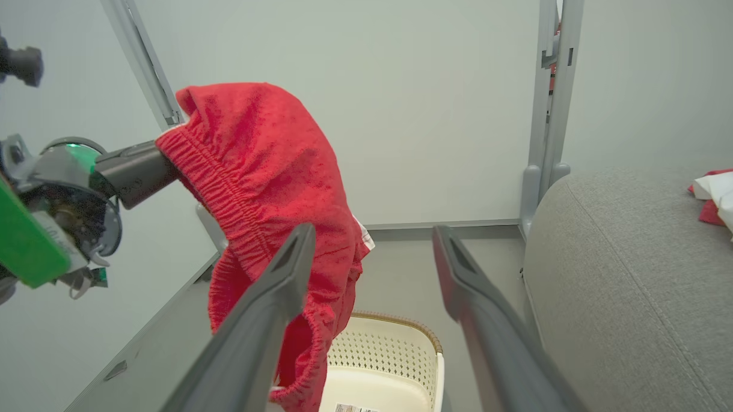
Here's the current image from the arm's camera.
point (368, 355) distance from viewpoint: 22 in
point (502, 309) distance from viewpoint: 3 in
the basket at (394, 354) distance from viewpoint: 21 in
point (637, 200) distance from viewpoint: 14 in
